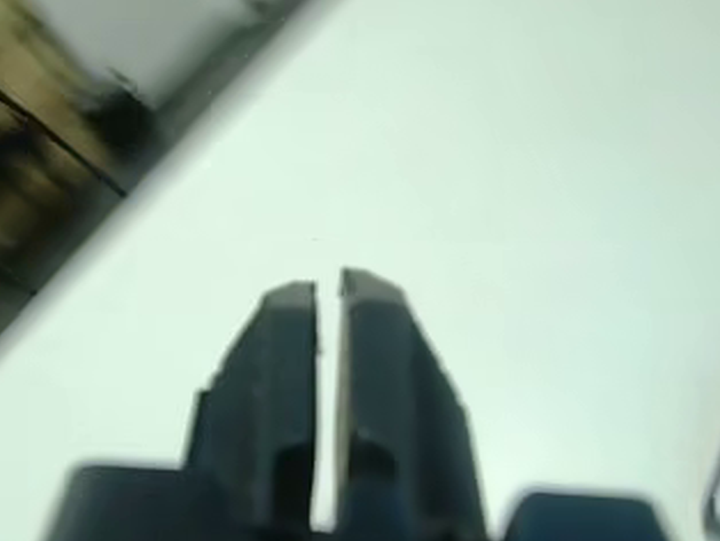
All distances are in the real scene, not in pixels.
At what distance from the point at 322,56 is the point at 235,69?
2.344 m

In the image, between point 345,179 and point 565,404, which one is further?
point 345,179

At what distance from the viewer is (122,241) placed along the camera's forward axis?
24.49 inches

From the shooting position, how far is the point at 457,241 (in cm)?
42.2

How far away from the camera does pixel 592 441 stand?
0.956ft

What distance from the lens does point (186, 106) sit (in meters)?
2.897

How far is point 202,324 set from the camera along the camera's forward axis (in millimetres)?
475

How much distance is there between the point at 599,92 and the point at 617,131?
4.8cm

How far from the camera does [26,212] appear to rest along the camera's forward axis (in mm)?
2497

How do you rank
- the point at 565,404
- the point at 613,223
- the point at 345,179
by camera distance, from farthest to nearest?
the point at 345,179 → the point at 613,223 → the point at 565,404

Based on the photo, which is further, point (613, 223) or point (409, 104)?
point (409, 104)

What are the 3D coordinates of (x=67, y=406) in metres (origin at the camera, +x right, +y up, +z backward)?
(-0.213, -0.099, -0.474)

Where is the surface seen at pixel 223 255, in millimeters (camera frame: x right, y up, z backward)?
(-107, 11, -528)

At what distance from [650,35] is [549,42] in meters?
0.075

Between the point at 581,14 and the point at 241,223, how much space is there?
30.4 centimetres

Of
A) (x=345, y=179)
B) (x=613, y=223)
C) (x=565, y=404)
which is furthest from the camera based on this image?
(x=345, y=179)

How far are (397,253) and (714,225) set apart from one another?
0.175 meters

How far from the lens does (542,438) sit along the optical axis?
0.989 feet

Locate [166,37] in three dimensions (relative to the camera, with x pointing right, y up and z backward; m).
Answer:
(-0.792, 0.941, -2.849)

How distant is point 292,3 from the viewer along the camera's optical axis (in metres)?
3.059

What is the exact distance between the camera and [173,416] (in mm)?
419

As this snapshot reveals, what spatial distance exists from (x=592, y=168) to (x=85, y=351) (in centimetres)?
38.5
